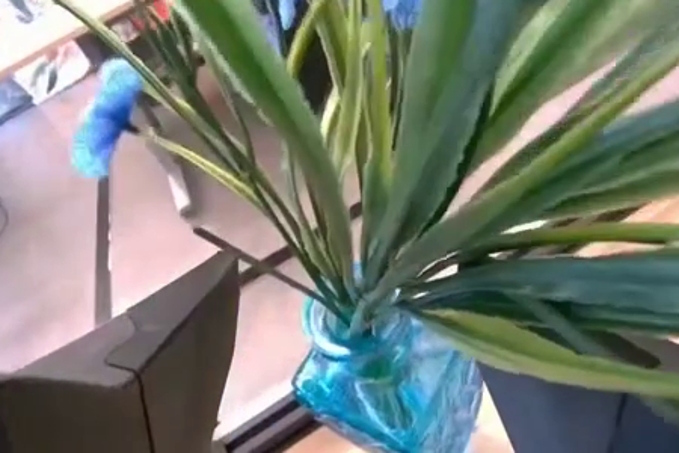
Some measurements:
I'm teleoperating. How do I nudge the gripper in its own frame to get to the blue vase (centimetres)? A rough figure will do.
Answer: right: 2; down: 7; forward: 5
